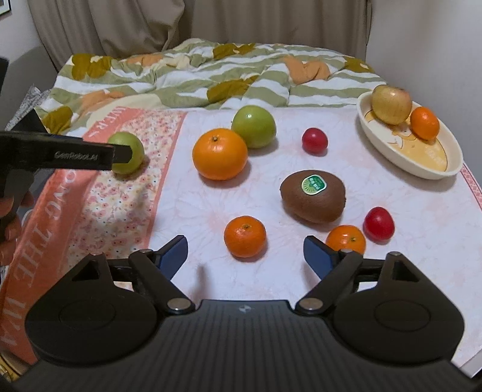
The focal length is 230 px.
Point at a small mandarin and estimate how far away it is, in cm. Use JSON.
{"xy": [245, 236], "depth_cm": 17.8}
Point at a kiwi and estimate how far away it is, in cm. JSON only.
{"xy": [313, 195], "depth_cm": 18.8}
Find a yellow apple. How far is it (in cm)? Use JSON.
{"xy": [391, 104], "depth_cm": 27.1}
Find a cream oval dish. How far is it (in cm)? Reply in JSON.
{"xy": [434, 172], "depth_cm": 20.4}
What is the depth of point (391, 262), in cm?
7.4
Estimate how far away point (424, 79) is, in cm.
67.0
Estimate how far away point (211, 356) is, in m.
0.039
